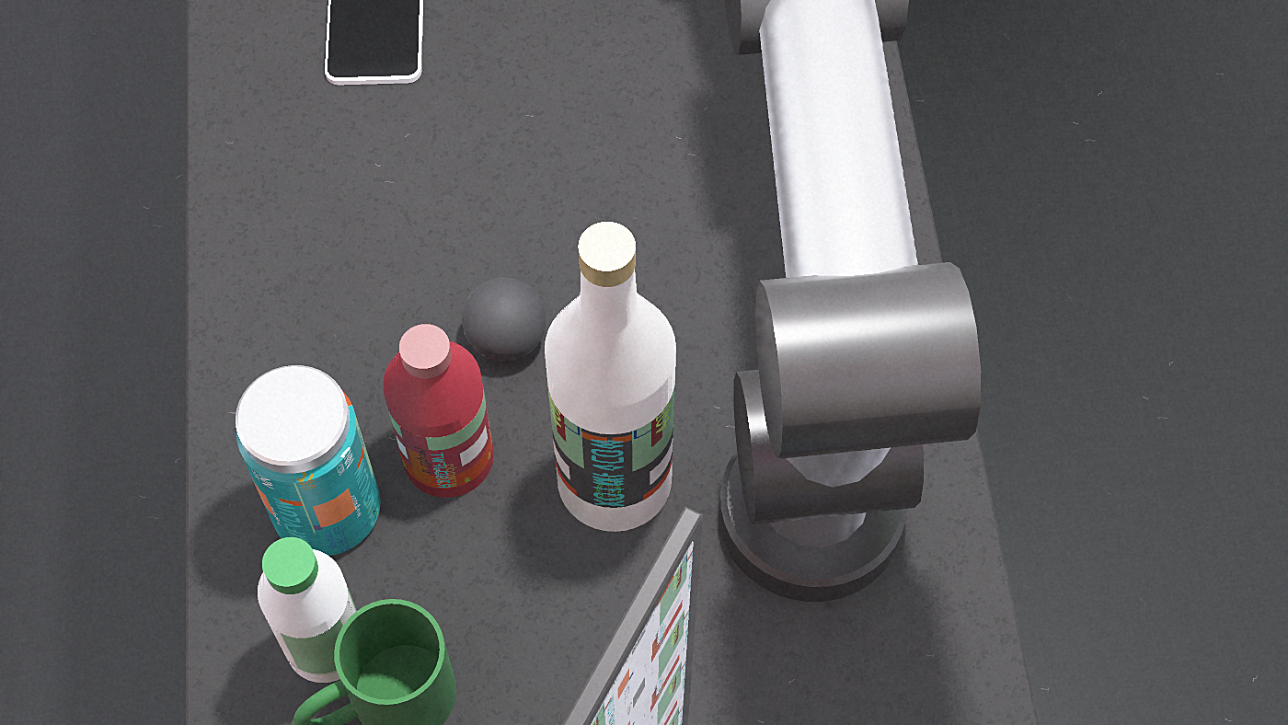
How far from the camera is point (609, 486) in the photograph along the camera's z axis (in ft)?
3.88

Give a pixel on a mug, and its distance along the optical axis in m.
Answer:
(387, 668), 1.201 m

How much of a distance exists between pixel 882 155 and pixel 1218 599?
3.479 ft

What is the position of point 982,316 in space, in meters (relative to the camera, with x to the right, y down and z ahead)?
(0.367, -0.049, 2.066)

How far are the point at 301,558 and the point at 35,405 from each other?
103.6cm

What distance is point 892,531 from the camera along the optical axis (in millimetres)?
1210

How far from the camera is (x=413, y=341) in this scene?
3.721 ft

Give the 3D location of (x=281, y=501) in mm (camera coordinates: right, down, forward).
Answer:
(-221, 85, 1159)

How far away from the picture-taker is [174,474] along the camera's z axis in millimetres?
1980

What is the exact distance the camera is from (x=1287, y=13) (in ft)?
7.39

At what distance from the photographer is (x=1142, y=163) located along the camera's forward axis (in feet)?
7.08

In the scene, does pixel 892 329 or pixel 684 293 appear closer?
pixel 892 329

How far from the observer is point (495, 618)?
48.03 inches

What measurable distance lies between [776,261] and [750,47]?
0.24 meters

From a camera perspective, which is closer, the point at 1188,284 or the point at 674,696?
the point at 674,696

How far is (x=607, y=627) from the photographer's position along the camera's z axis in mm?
1218

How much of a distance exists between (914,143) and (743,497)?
350 mm

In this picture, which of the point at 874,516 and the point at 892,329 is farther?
the point at 874,516
